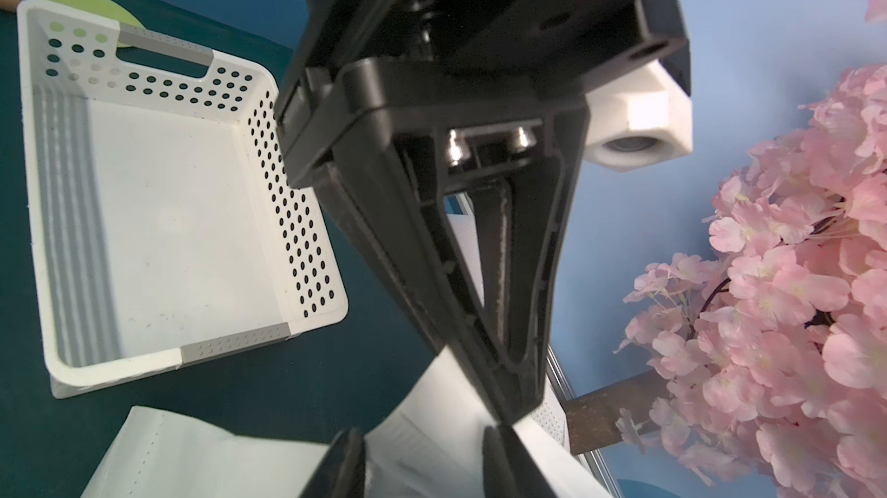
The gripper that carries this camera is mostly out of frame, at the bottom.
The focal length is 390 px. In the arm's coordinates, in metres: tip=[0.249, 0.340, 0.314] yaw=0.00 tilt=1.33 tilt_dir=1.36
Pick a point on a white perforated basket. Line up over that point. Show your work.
White perforated basket: pixel (185, 265)
Spot straight below the gripper: (437, 460)
Gap right in the picture ≈ -0.059 m
Gap up in the picture ≈ 0.213 m
Picture right, in the arm's axes = (cos(yaw), sin(yaw)) = (cos(0.00), sin(0.00)) = (1.000, 0.000)
Picture up, in the arm's axes = (-sin(yaw), cos(yaw)) = (0.000, 1.000)
Move = gap right × picture right + gap up × picture up = -0.059 × (1.000, 0.000) + 0.213 × (0.000, 1.000) = (-0.059, 0.213) m
New position = tip + move = (0.249, 0.340) + (-0.059, 0.213) = (0.190, 0.553) m
Length of the move = √((-0.059)² + 0.213²) = 0.221 m
Lined up to begin with (within 0.02 m)? 0.221 ≥ 0.02, so no
